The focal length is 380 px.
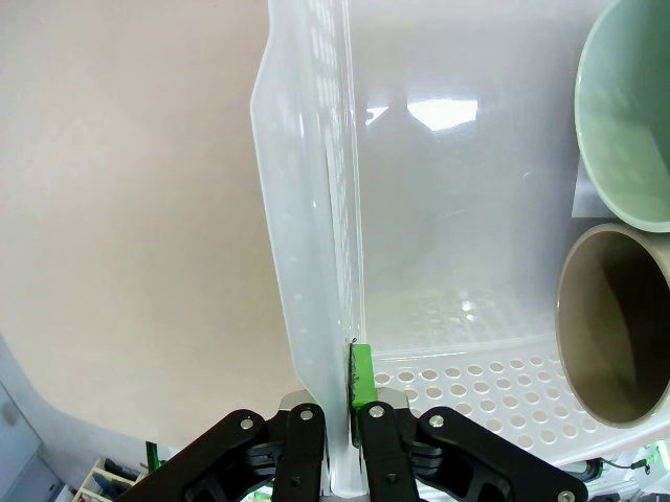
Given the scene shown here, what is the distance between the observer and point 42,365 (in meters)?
0.327

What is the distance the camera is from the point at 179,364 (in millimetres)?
272

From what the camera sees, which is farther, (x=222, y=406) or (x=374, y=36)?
(x=222, y=406)

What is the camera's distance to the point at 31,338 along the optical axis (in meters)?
0.307

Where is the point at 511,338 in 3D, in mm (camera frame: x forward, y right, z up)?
(216, 110, -51)

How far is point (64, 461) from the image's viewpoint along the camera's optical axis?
2.864m

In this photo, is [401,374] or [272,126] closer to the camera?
[272,126]

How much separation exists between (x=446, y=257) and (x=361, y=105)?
9.1cm

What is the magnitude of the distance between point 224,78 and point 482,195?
0.464 feet

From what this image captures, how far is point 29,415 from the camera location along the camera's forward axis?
2.525 metres

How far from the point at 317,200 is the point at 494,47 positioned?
0.419 feet

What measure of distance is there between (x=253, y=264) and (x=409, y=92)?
127mm

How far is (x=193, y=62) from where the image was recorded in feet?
0.549

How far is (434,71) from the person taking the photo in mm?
155

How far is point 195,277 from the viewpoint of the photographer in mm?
229

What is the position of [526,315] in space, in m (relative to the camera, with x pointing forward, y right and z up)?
(0.206, 0.115, -0.035)

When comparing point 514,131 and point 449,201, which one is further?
point 449,201

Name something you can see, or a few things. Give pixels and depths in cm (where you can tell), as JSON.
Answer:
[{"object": "thin basket wall", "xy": [310, 263], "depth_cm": 8.8}, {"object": "mint-green cup", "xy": [628, 114], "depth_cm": 14.3}, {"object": "tan cup", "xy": [617, 323]}]
